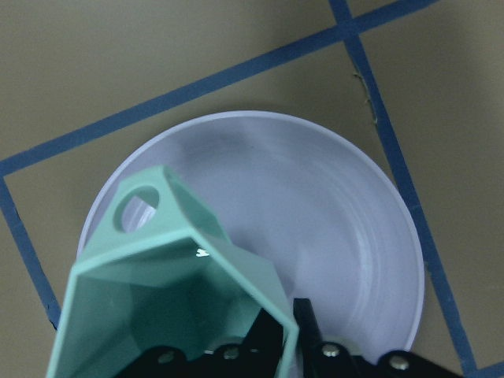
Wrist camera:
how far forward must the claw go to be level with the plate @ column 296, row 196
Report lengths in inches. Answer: Something like 2.8 inches.
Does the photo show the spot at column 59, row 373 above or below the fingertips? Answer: The spot at column 59, row 373 appears below the fingertips in the photo.
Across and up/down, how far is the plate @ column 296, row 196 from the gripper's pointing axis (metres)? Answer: The in-plane displacement from the gripper axis to the plate @ column 296, row 196 amounts to 0.014 metres to the right and 0.046 metres up.
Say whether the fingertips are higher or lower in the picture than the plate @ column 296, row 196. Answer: In the picture, the fingertips appear lower than the plate @ column 296, row 196.
